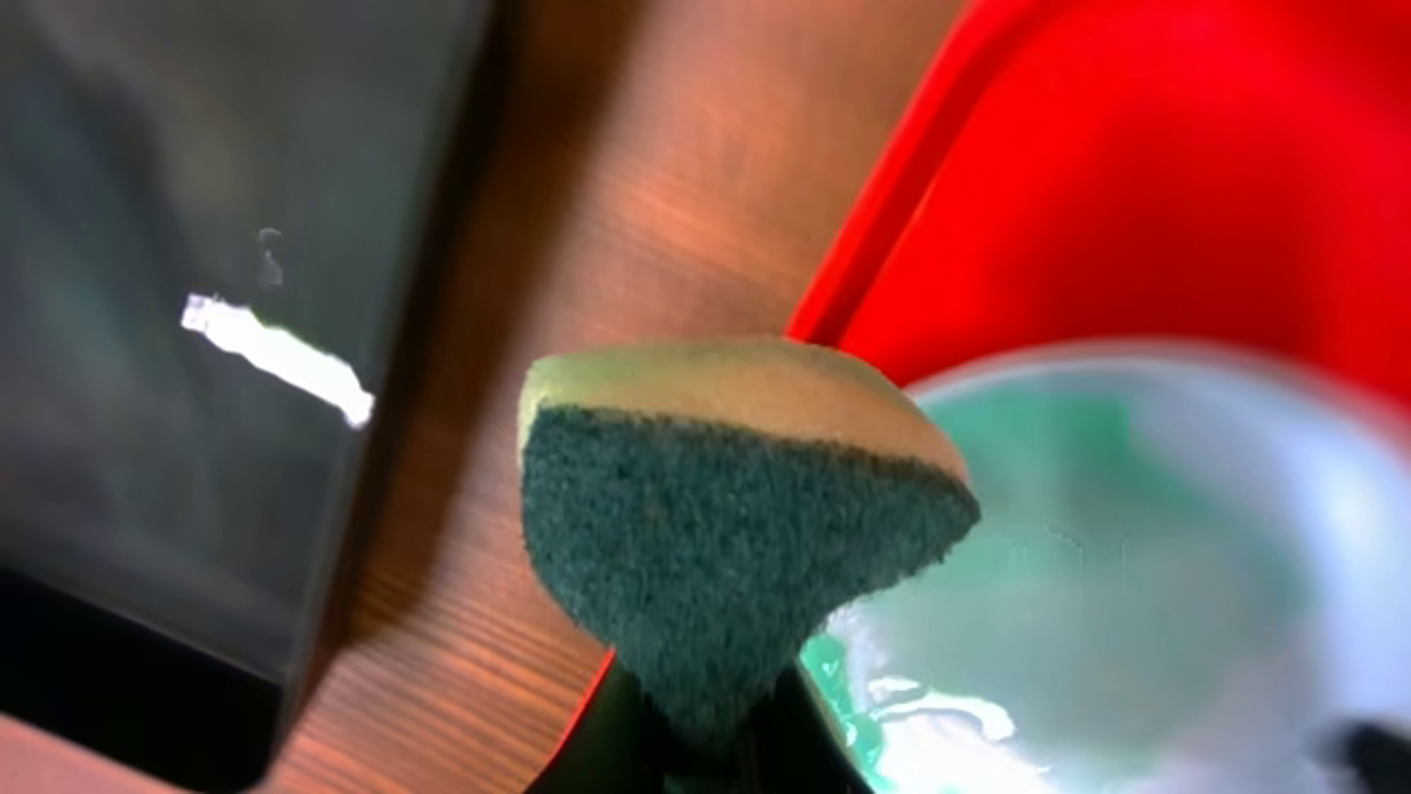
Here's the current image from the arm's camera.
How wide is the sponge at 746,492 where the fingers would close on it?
About 42 millimeters.
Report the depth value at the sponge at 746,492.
About 66 millimeters.
